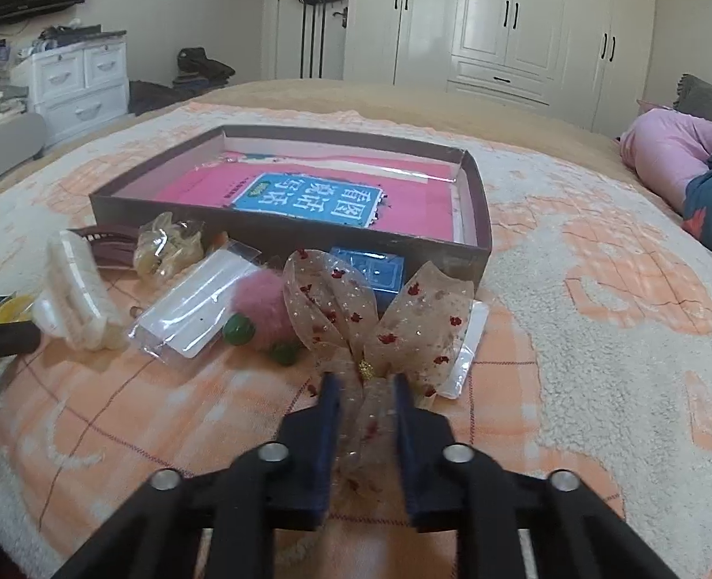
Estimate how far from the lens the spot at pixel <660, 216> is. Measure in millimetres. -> 419 millimetres
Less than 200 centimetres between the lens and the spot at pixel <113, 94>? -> yes
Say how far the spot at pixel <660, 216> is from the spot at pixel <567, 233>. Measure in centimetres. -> 34.0 centimetres
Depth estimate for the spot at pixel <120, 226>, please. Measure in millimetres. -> 209 millimetres
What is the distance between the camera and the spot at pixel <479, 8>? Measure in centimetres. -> 183.1 centimetres
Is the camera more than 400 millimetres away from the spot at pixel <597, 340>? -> no
